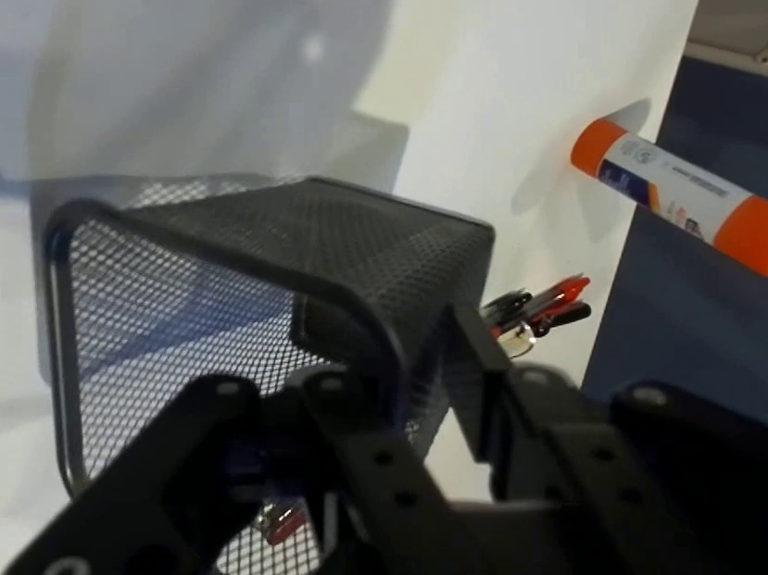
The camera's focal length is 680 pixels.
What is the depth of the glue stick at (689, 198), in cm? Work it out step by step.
Physical size ≈ 2.5 cm
Edges: (675, 224), (704, 171)
Size in pixels = √((704 − 675)² + (224 − 171)²) = 60 px
Distance = focal length × physical size ÷ size in pixels = 680 × 2.5 ÷ 60 = 28.3 cm
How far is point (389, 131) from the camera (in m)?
0.25
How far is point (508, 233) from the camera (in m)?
0.34
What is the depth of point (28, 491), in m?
0.25
